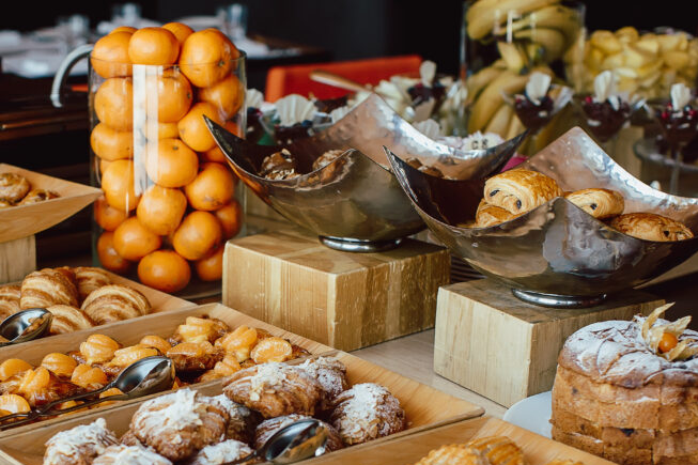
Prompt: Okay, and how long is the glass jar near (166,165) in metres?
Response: I make the glass jar near (166,165) about 0.30 metres.

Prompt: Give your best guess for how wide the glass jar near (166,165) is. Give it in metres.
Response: About 0.16 metres.

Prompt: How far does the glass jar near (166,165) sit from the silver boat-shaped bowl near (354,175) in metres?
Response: Best guess: 0.28 metres.

